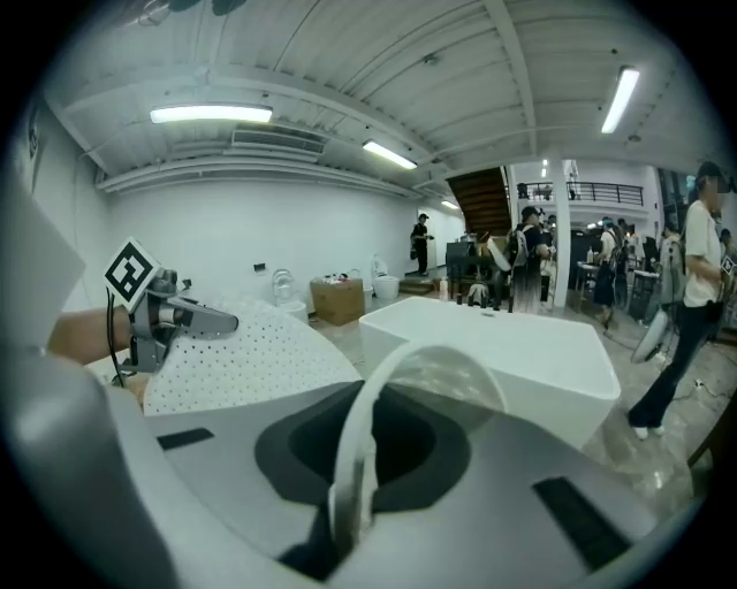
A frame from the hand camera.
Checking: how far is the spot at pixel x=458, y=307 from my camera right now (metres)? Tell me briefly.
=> The z-distance from the camera to the spot at pixel x=458, y=307 is 1.348 m.
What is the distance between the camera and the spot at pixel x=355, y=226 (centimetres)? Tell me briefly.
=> From where the picture was taken, the spot at pixel x=355, y=226 is about 366.0 cm away.
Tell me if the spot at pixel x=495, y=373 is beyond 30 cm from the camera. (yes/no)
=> yes
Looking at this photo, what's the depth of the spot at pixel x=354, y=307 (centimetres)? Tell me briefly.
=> The spot at pixel x=354, y=307 lies at roughly 281.8 cm from the camera.
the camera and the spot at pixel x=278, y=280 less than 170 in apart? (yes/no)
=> yes
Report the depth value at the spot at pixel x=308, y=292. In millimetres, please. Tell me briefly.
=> The camera is separated from the spot at pixel x=308, y=292 by 3124 mm.
